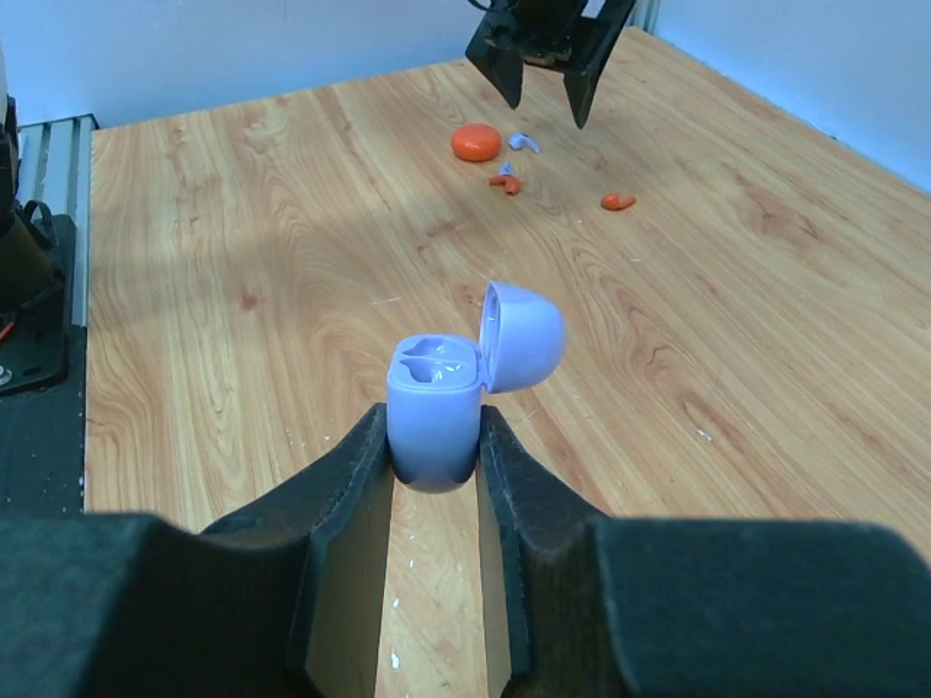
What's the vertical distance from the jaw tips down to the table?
17.1cm
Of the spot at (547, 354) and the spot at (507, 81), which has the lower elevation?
the spot at (507, 81)
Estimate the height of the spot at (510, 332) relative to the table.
20.9cm
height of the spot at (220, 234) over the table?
0.0cm
